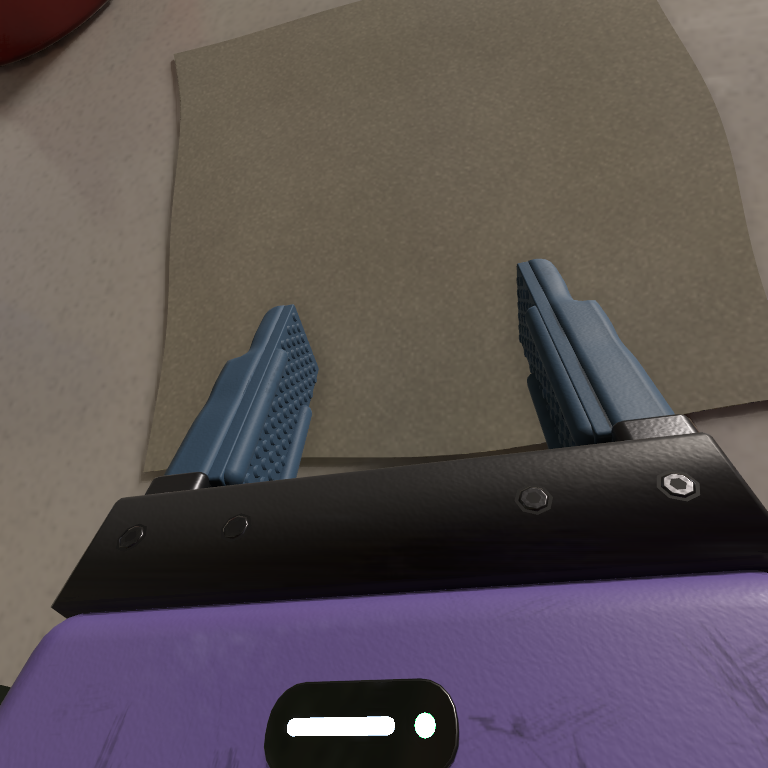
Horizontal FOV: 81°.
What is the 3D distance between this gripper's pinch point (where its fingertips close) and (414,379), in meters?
0.03

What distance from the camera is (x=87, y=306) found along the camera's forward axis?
219 millimetres

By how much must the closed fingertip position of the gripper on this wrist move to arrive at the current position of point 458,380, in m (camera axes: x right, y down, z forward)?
(0.020, 0.020, 0.017)

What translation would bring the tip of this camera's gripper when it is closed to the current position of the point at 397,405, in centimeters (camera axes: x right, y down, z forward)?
(-0.3, 3.0, 1.9)

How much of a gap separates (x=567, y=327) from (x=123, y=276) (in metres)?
0.21

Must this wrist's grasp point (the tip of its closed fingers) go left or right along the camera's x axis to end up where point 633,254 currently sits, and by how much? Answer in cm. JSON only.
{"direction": "right", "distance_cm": 8.6}

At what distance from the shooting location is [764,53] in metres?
0.18

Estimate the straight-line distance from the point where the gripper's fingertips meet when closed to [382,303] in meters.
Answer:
0.04

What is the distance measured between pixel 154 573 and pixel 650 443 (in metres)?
0.07

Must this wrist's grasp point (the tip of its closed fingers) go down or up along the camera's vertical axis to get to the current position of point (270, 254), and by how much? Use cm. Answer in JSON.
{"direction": "up", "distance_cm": 3.7}

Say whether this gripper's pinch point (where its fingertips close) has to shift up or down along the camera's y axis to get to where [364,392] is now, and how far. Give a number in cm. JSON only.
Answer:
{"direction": "down", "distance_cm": 2.5}

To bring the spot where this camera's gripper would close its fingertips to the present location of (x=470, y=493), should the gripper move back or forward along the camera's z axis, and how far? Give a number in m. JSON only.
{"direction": "back", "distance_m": 0.089}

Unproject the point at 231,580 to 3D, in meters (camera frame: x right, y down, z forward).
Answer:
(-0.021, 0.026, 0.060)

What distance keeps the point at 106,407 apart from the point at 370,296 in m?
0.13

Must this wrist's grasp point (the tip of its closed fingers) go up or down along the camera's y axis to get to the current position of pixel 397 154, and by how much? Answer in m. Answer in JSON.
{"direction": "up", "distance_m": 0.084}

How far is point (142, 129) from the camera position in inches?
9.72

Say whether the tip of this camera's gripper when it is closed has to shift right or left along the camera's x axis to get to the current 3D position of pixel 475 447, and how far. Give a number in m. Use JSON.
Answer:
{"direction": "right", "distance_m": 0.025}

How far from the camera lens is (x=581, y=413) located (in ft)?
0.28

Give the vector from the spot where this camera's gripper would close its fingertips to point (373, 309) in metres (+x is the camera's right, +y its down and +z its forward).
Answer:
(-0.013, -0.009, 0.033)

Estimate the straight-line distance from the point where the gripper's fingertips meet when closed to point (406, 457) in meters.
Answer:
0.05
